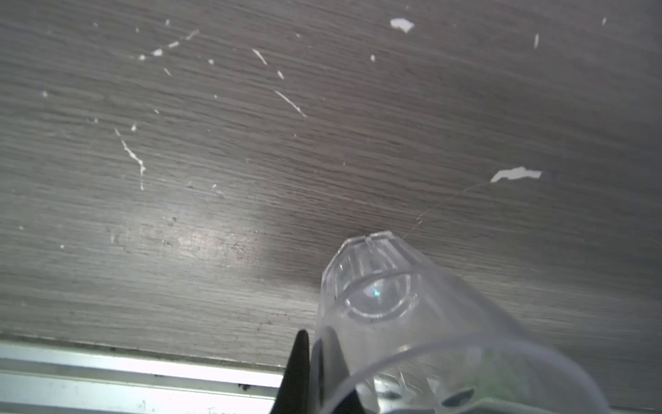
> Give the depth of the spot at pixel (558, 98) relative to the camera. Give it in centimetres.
14.1 cm
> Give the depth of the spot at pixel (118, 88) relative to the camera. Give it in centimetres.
12.1 cm
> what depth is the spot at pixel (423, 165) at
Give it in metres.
0.142 m
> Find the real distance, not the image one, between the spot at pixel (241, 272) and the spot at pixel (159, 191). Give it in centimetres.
6.4 cm
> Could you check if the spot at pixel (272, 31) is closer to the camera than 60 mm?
no
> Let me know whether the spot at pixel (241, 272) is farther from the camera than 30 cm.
no
